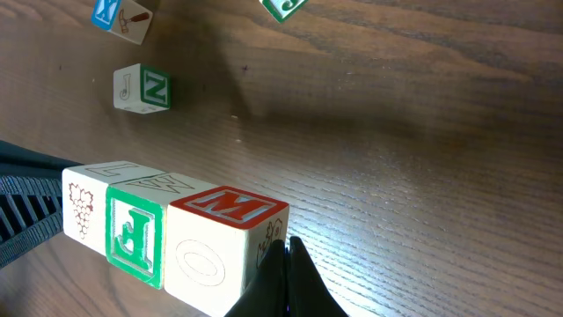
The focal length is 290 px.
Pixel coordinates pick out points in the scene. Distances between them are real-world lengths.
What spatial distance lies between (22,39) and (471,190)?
475 mm

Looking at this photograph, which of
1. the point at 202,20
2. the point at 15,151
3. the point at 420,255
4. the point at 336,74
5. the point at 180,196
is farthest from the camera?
the point at 202,20

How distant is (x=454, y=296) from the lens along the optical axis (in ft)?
0.479

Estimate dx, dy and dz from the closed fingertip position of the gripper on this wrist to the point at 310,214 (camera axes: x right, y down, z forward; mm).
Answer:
(20, 1, 85)

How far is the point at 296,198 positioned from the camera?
184 millimetres

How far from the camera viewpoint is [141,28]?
24.4 centimetres

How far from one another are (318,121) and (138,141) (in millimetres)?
162

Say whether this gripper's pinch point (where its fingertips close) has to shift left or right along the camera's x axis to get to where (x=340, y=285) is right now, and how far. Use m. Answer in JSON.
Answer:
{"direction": "right", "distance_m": 0.037}

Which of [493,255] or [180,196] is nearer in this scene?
[180,196]

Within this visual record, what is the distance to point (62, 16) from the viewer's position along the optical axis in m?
0.304

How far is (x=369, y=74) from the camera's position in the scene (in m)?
0.167

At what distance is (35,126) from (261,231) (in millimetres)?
359

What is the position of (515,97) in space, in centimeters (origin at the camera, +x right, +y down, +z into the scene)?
(11.5, -2.9, 13.8)

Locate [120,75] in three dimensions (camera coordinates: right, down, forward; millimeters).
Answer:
(-120, -62, 215)

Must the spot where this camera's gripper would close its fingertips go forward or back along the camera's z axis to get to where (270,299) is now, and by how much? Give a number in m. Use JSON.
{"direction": "back", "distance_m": 0.037}

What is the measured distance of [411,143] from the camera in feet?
0.514

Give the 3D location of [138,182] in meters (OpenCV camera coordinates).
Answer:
(-0.055, 0.010, 0.110)

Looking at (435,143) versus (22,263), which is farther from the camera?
(22,263)

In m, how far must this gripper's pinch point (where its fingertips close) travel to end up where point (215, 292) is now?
0.022

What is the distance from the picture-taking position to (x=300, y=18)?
0.612 feet

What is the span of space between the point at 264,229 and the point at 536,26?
0.524 feet

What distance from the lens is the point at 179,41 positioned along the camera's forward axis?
0.231m

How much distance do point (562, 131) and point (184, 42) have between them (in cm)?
24.3

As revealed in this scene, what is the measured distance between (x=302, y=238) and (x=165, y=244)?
10.5 cm

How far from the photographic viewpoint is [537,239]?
0.133 metres

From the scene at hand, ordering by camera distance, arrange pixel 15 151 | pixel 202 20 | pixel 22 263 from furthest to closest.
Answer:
pixel 22 263 > pixel 202 20 > pixel 15 151

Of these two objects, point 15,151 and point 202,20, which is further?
point 202,20
